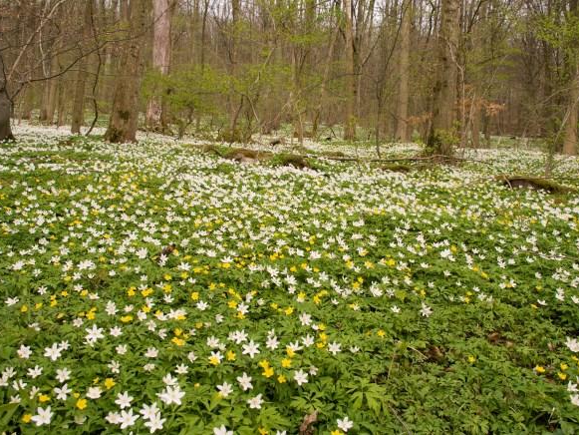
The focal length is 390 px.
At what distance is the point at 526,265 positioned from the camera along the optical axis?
15.4ft

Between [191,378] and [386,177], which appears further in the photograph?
[386,177]

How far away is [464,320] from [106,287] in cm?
342

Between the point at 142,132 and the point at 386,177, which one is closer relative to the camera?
the point at 386,177

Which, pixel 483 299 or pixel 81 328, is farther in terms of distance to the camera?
pixel 483 299

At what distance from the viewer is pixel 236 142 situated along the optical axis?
18.4 m

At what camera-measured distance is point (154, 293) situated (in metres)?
3.76

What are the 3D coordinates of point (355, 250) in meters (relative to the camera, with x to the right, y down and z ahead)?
(0.84, 0.43, 5.03)

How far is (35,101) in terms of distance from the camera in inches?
1127

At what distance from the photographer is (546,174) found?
34.6 ft

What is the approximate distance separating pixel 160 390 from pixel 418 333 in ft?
7.11

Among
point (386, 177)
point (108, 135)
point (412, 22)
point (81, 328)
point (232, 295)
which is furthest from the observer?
point (412, 22)

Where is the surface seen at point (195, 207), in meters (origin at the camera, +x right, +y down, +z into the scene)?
(-1.52, -0.17, 6.46)

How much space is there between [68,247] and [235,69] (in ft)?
59.4

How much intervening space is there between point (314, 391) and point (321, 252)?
90.8 inches

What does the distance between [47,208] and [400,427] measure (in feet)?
18.4

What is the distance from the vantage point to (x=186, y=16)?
3131cm

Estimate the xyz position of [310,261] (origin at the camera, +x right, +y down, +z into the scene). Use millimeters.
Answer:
(248, 522, 4641)

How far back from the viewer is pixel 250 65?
17.9 meters

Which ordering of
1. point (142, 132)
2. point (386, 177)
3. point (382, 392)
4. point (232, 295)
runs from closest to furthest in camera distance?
point (382, 392), point (232, 295), point (386, 177), point (142, 132)

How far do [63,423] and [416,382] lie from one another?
90.4 inches

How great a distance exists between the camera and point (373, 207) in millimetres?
6935

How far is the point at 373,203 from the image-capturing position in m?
7.29
